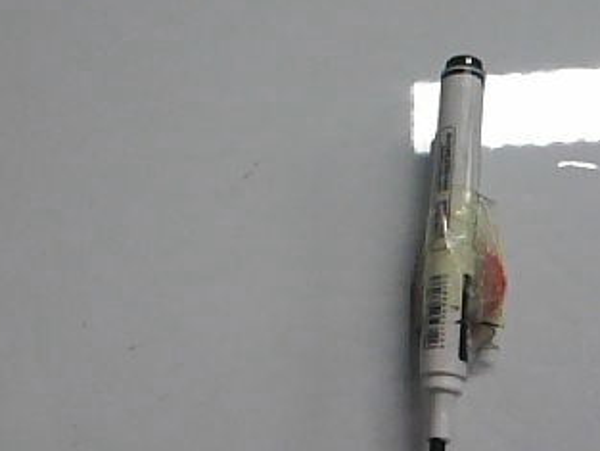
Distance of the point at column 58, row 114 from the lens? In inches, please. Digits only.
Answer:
13.7
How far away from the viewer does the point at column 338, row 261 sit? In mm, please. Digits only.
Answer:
319
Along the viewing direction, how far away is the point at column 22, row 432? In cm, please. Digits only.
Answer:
29.7
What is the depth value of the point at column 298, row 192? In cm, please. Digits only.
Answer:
33.1
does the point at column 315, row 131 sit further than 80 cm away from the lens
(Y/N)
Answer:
N.
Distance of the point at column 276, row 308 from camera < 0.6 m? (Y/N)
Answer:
Y.
